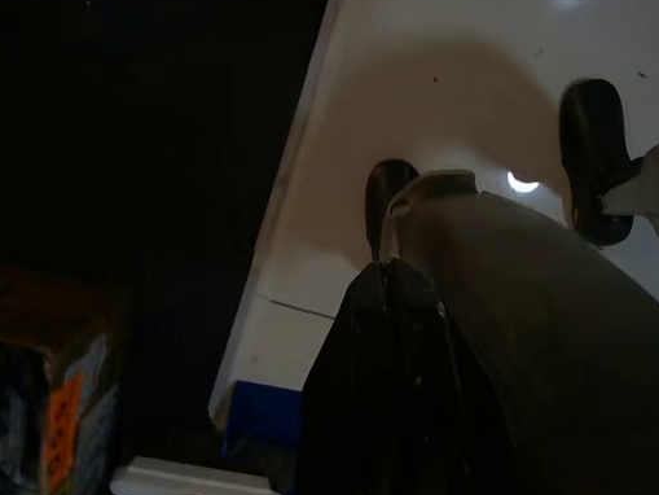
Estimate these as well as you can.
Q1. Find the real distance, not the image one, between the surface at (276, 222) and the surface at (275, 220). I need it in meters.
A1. 0.002 meters

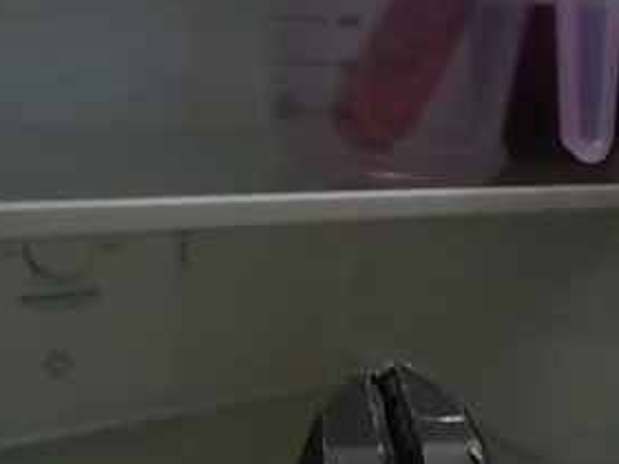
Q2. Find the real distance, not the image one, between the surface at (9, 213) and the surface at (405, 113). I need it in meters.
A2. 0.145 meters

